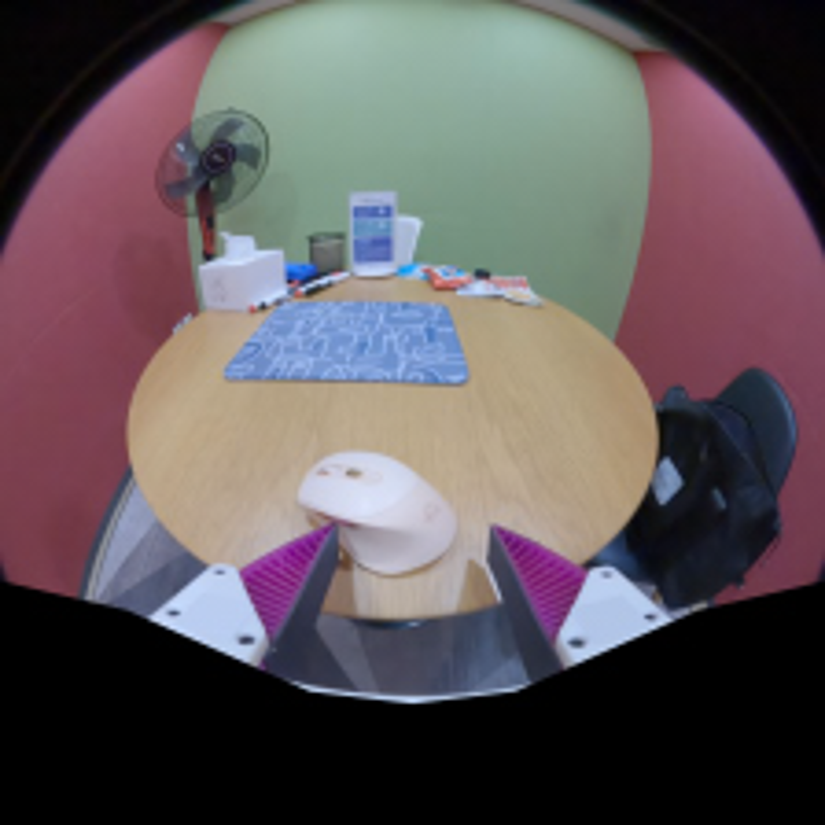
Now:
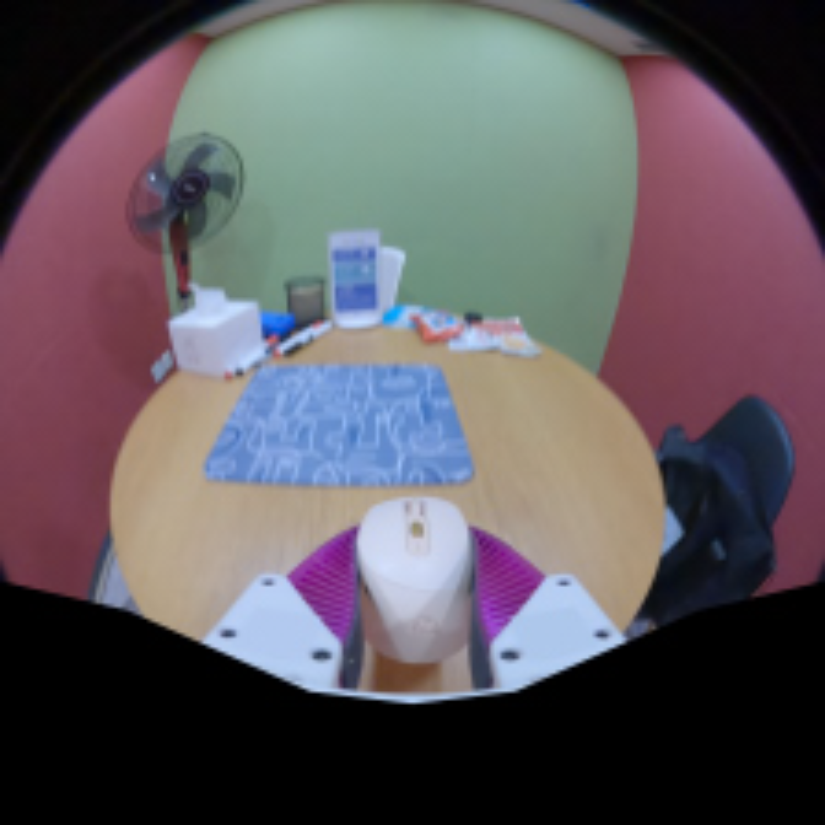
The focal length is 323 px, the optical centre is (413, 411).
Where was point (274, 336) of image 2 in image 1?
[296, 281]
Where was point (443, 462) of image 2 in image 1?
[442, 368]
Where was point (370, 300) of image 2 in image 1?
[385, 251]
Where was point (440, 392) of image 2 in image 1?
[444, 322]
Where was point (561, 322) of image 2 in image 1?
[575, 296]
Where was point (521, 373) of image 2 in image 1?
[522, 316]
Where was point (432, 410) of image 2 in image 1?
[436, 334]
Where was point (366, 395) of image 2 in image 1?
[377, 321]
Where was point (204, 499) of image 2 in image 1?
[221, 393]
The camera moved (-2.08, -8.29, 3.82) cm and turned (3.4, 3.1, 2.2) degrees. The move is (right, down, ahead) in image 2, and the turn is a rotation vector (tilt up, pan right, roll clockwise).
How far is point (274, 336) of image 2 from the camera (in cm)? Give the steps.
Same point in image 1: (296, 281)
Lens distortion: too large to triangulate
Depth ≈ 56.1 cm
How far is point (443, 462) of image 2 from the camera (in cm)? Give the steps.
Same point in image 1: (442, 368)
Lens distortion: small
With the camera's turn undone = (442, 368) rotated by (-3.4, -3.1, -2.2) degrees = (423, 387)
Shift in y = 387 - 462 = -75 px
Pixels from centre = 387 - 411 = -24 px
Depth = (focal length * move down - pixels from centre * move ahead) / shift = (323 * (-8.29) - (-24) * 3.82) / (-75) = (-2677.67 - (-91.68)) / (-75) = -2585.99 / (-75) = 34.5 cm
